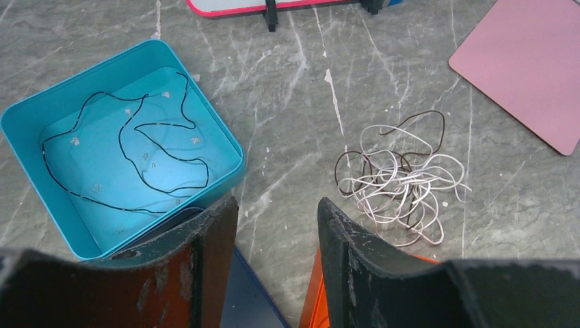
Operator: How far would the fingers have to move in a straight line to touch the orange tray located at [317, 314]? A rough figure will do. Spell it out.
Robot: Twenty-three centimetres.
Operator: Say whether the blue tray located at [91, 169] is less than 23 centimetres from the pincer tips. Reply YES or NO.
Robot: NO.
